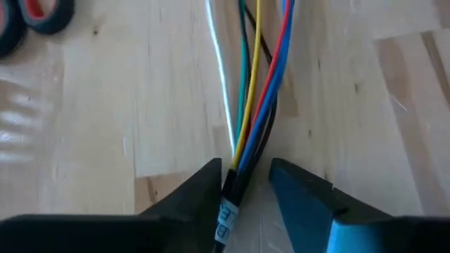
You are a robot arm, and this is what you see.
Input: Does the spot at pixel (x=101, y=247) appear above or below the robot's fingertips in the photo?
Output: below
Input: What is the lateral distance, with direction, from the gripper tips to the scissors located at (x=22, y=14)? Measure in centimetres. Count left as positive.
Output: 12.6
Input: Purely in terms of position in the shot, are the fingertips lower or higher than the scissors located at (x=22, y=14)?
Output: lower
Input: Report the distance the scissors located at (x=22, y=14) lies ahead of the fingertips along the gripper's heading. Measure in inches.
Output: 1.8
